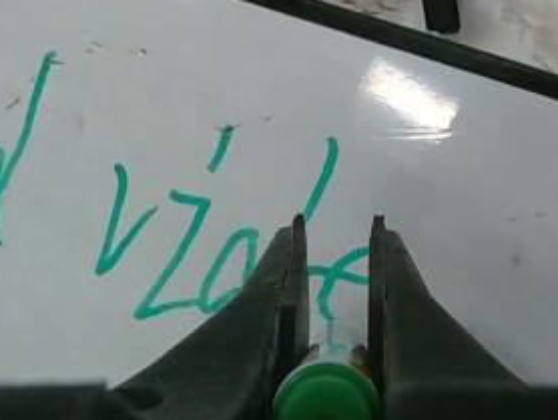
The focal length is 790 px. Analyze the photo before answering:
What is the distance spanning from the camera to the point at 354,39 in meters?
0.202

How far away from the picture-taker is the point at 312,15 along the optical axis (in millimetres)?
203

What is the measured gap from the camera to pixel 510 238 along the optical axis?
0.682ft

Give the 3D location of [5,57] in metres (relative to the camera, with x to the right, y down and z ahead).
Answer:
(-0.076, -0.043, 0.227)

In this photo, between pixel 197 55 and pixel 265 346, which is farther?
pixel 197 55

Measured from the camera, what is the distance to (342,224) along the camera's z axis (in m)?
0.215

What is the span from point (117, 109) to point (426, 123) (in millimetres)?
84

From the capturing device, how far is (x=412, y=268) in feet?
0.431

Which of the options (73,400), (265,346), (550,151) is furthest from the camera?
(550,151)

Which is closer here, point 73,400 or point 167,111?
point 73,400

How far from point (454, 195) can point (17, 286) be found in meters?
0.126

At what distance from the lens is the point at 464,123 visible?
20.8cm

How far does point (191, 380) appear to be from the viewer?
3.49 inches

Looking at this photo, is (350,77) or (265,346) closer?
(265,346)

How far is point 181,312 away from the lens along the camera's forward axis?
8.71 inches

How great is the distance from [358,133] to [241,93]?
3.3 cm

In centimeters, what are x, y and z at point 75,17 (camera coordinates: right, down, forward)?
(-5.5, -5.3, 22.0)

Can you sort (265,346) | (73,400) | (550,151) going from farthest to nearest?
(550,151), (265,346), (73,400)

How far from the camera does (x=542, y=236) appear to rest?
206mm

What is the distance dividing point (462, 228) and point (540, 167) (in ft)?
0.087

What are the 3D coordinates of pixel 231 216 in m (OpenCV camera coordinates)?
(-0.012, 0.001, 0.214)

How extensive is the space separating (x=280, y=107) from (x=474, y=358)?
0.413 ft

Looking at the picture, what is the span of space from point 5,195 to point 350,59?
10.5 centimetres
